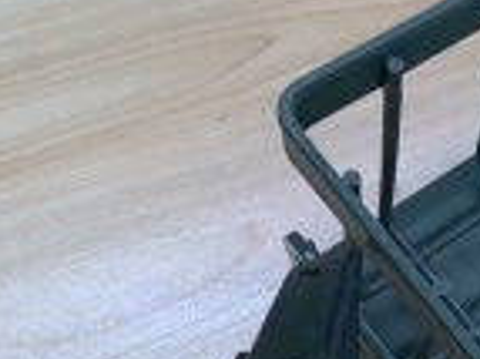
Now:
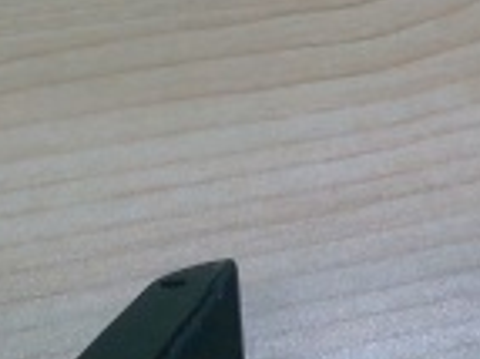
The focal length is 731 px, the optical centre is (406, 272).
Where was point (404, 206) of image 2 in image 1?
out of view
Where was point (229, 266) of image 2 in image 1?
on the gripper
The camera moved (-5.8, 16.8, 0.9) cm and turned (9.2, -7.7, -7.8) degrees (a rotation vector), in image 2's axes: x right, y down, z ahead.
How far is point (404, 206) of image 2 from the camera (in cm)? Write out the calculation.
In image 1: out of view, so can't triangulate
Depth: about 12.5 cm
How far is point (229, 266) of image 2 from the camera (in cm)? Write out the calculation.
In image 1: it moves with the camera, so can't triangulate
Depth: about 8.9 cm
